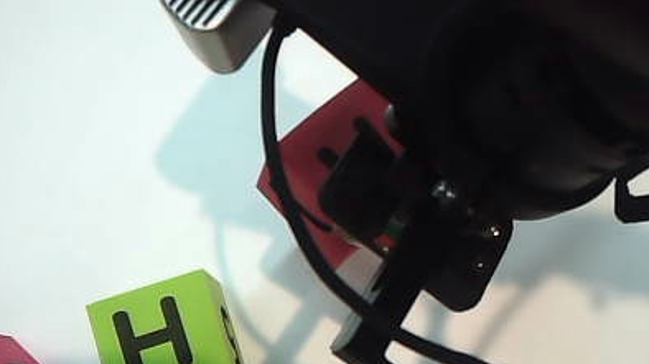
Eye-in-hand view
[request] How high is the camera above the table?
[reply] 367 mm
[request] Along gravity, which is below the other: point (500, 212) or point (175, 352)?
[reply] point (175, 352)
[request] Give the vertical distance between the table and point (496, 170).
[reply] 179 mm
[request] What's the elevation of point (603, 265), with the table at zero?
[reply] 0 mm
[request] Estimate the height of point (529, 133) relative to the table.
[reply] 200 mm
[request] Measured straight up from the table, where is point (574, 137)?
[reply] 207 mm
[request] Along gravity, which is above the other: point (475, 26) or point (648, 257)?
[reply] point (475, 26)
